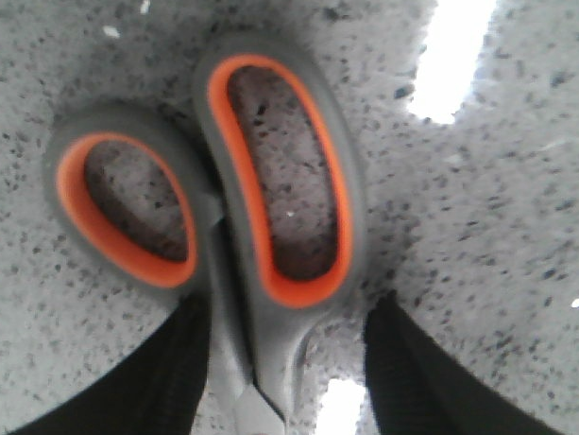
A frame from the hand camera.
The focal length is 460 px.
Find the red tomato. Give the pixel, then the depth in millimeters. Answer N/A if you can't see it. N/A
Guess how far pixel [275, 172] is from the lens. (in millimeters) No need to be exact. About 118 mm
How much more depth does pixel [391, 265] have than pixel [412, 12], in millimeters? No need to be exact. About 27 mm
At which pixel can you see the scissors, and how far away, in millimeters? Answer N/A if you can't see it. [271, 230], 124 mm
